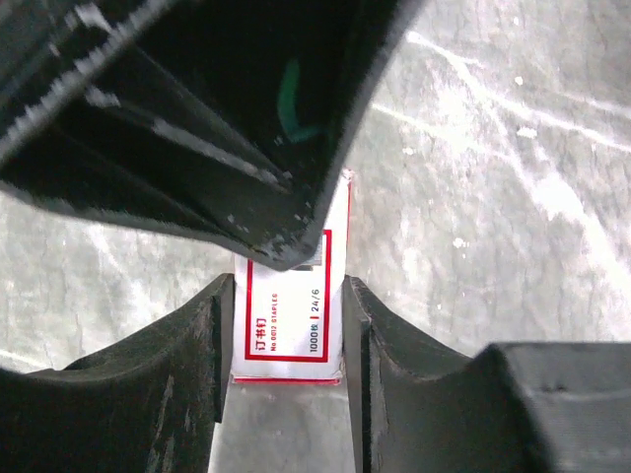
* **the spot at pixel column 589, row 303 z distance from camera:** 0.160 metres.
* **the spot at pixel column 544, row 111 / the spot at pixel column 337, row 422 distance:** 0.139 metres.
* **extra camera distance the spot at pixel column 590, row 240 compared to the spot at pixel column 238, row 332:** 0.024 metres.
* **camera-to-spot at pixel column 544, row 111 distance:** 0.162 metres.
